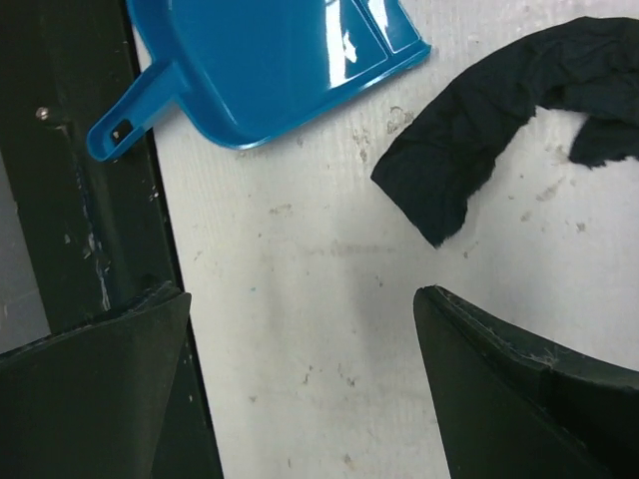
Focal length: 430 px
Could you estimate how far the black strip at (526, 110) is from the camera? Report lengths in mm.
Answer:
Roughly 169 millimetres
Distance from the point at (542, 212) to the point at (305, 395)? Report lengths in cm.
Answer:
Roughly 17.0 centimetres
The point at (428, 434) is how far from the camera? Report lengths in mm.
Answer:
Roughly 245 millimetres
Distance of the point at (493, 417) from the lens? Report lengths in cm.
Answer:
Roughly 9.0 centimetres
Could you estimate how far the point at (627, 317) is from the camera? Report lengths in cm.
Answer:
Roughly 19.6 centimetres
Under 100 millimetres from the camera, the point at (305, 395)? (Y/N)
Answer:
N
